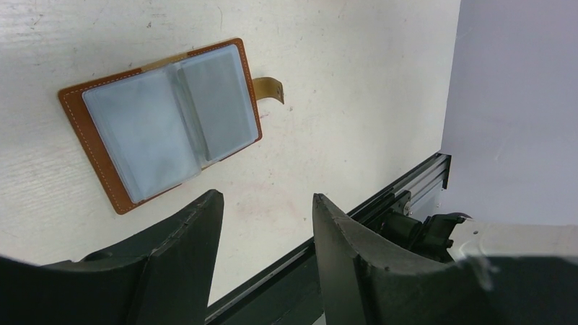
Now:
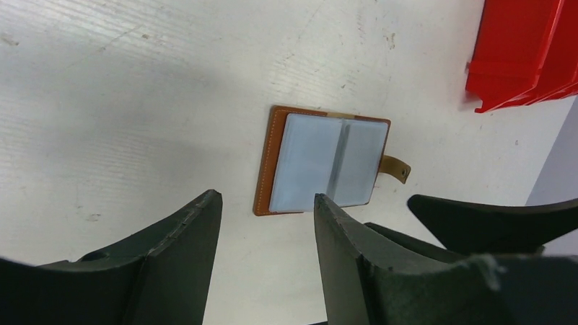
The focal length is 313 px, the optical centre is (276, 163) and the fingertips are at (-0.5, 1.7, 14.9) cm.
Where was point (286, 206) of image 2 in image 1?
[154, 188]
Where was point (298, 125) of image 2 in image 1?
[105, 99]
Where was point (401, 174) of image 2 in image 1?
[277, 93]
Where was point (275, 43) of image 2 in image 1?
[0, 10]
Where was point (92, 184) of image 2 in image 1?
out of view
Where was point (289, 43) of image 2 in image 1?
[24, 2]
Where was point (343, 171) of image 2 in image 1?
[202, 118]
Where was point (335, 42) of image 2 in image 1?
out of view
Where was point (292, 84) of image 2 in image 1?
[69, 53]
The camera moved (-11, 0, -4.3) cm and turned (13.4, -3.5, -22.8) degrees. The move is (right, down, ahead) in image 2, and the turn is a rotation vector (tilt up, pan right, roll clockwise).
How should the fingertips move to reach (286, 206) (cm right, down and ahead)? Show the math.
In image 1: (154, 188)
Lens distortion: small
Corrected for the turn = (154, 188) rotated by (-13.4, 3.5, 22.8) degrees = (157, 214)
Disparity in x = 157 − 286 = -129 px
Pixels from centre = 157 − 276 = -119 px
Depth = (focal length × move right − pixels from centre × move ahead) / disparity = (313 × (-11) − (-119) × (-4.3)) / (-129) = (-3443 − 511.7) / (-129) = -3954.7 / (-129) = 30.7 cm
Right of the camera = (x − centre x) × depth / focal length = (286 − 276) × 30.7 / 313 = 1.0 cm
Down from the camera = (y − centre y) × depth / focal length = (206 − 163) × 30.7 / 313 = 4.2 cm
Offset = (right, down, depth) − fingertips = (1.0, 4.2, 30.7) − (-0.5, 1.7, 14.9) = (1.5, 2.5, 15.8) cm
Between the fingers? no
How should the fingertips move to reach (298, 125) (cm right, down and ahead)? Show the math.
In image 1: (105, 99)
Lens distortion: small
Corrected for the turn = (105, 99) rotated by (-13.4, 3.5, 22.8) degrees = (156, 119)
Disparity in x = 156 − 298 = -142 px
Pixels from centre = 156 − 276 = -120 px
Depth = (focal length × move right − pixels from centre × move ahead) / disparity = (313 × (-11) − (-120) × (-4.3)) / (-142) = (-3443 − 516) / (-142) = -3959 / (-142) = 27.9 cm
Right of the camera = (x − centre x) × depth / focal length = (298 − 276) × 27.9 / 313 = 2.0 cm
Down from the camera = (y − centre y) × depth / focal length = (125 − 163) × 27.9 / 313 = -3.4 cm
Offset = (right, down, depth) − fingertips = (2.0, -3.4, 27.9) − (-0.5, 1.7, 14.9) = (2.5, -5.1, 13.0) cm
Between the fingers? no
